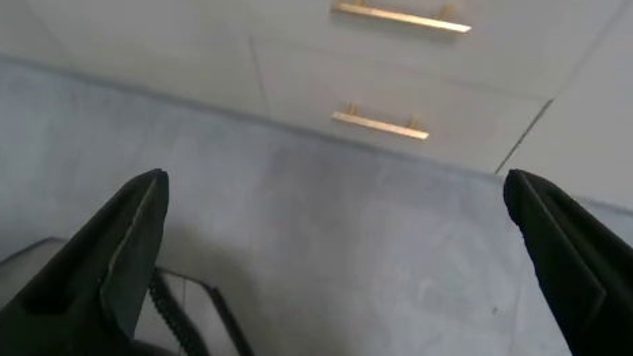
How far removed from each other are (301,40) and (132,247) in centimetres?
52.6

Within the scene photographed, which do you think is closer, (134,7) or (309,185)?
(134,7)

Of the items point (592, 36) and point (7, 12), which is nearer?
point (592, 36)

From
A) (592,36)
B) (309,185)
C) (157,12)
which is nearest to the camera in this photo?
(592,36)

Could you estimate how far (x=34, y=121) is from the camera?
955mm

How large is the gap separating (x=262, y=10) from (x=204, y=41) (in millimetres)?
137

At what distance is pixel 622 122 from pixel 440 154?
0.256 metres

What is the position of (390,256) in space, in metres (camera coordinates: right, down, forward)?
(0.133, 0.144, 0.817)

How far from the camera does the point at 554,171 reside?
67.9cm

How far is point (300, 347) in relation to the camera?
30.51 inches

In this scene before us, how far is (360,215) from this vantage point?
0.844 meters

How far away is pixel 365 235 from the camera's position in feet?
2.726

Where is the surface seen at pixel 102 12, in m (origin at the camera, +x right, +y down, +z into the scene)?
(-0.331, -0.255, 0.689)

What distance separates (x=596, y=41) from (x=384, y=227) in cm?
47.1

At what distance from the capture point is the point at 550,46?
1.559 feet

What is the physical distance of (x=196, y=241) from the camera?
2.729 feet

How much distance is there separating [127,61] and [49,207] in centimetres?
33.7

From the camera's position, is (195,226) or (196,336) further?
(195,226)

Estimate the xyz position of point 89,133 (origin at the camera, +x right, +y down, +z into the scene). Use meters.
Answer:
(-0.481, -0.093, 0.935)

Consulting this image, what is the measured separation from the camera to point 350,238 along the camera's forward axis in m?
0.830

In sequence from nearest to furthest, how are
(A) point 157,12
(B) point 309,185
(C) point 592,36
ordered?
(C) point 592,36
(A) point 157,12
(B) point 309,185

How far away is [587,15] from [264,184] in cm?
59.1

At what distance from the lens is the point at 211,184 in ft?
2.871
